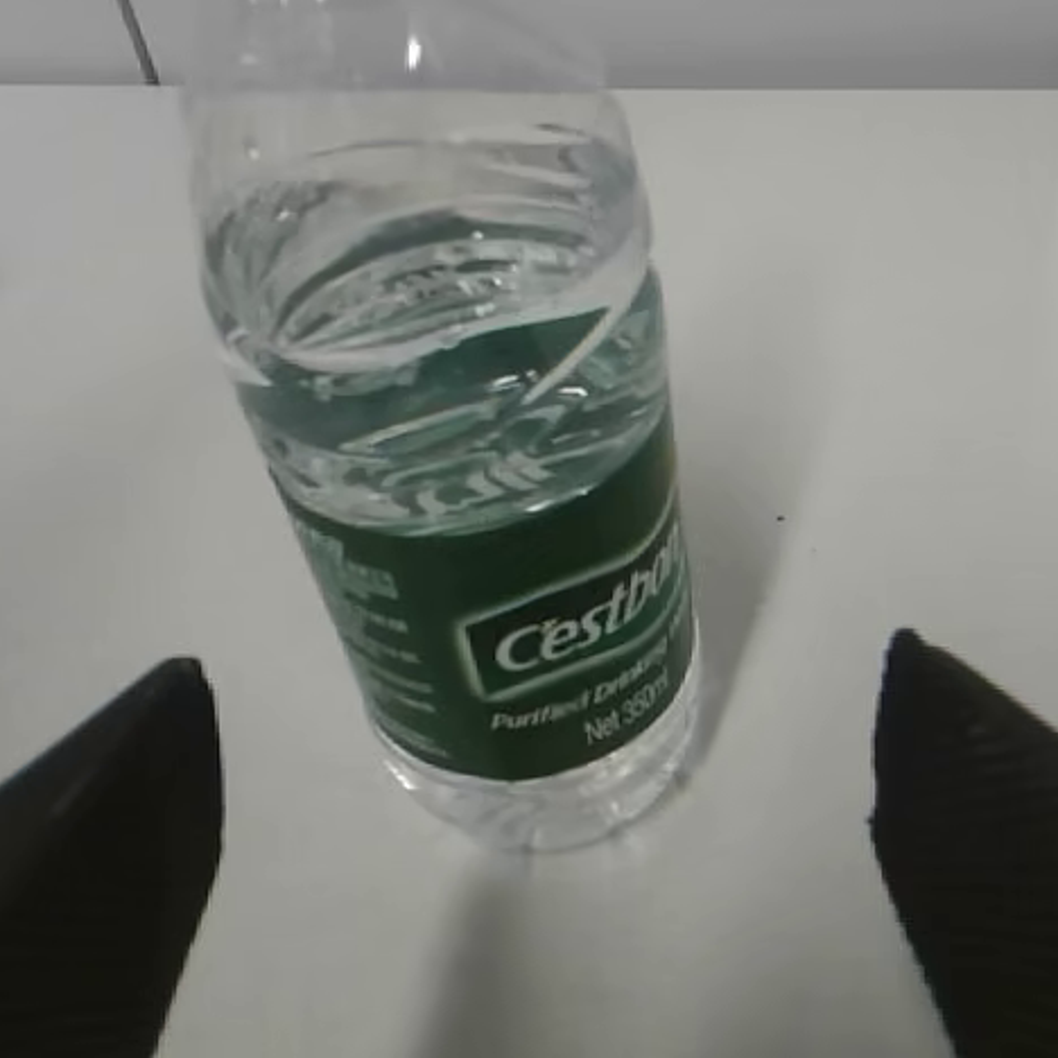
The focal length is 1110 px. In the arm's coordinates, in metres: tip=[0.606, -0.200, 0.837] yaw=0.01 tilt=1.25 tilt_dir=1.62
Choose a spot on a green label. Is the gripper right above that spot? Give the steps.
Green label: pixel (514, 652)
Going straight down, the gripper lands at: (603, 984)
Offset right in the picture ≈ -0.007 m
Offset up in the picture ≈ 0.025 m
Picture right, in the arm's axes = (cos(yaw), sin(yaw)) = (cos(0.01), sin(0.01)) = (1.000, 0.010)
Picture up, in the arm's axes = (-sin(yaw), cos(yaw)) = (-0.010, 1.000)
Move = offset right · picture right + offset up · picture up = -0.007 · (1.000, 0.010) + 0.025 · (-0.010, 1.000) = (-0.007, 0.025) m
Target = tip + move = (0.606, -0.200) + (-0.007, 0.025) = (0.599, -0.175) m
Distance to move = √((-0.007)² + 0.025²) = 0.026 m
Lined up (within 0.02 m)? 0.026 ≥ 0.02, so no
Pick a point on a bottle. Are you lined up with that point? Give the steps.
Bottle: pixel (432, 295)
Going straight down, the gripper lands at: (603, 984)
Offset right in the picture ≈ -0.010 m
Offset up in the picture ≈ 0.042 m
Picture right, in the arm's axes = (cos(yaw), sin(yaw)) = (cos(0.01), sin(0.01)) = (1.000, 0.010)
Picture up, in the arm's axes = (-sin(yaw), cos(yaw)) = (-0.010, 1.000)
Move = offset right · picture right + offset up · picture up = -0.010 · (1.000, 0.010) + 0.042 · (-0.010, 1.000) = (-0.010, 0.042) m
Target = tip + move = (0.606, -0.200) + (-0.010, 0.042) = (0.596, -0.158) m
Distance to move = √((-0.010)² + 0.042²) = 0.043 m
Lined up (within 0.02 m)? 0.043 ≥ 0.02, so no
